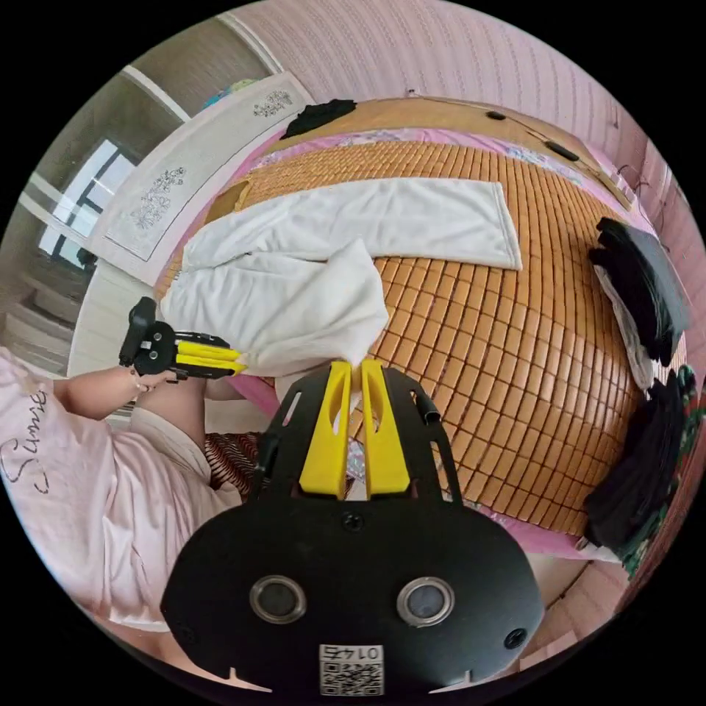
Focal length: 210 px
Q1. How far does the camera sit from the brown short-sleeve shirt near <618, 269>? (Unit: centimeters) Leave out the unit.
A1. brown short-sleeve shirt not visible

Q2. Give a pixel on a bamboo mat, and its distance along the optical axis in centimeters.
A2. <501, 353>, 23.5 cm

